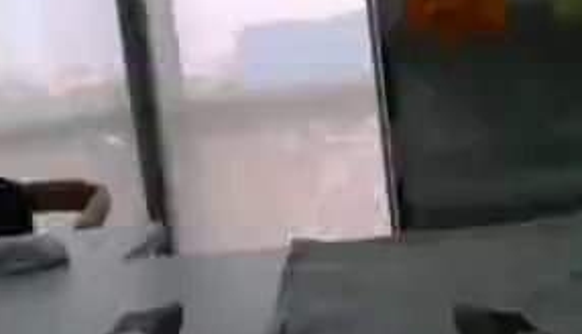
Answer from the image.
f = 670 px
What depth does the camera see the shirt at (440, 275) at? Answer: 2.0 ft
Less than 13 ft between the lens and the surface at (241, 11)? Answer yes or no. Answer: yes
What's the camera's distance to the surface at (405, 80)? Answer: 5.3 ft
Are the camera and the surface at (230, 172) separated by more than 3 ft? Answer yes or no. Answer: yes
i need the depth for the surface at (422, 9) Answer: 4.0 ft
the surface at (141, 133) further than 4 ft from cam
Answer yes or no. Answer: yes
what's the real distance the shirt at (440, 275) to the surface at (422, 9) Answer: 2.4 ft
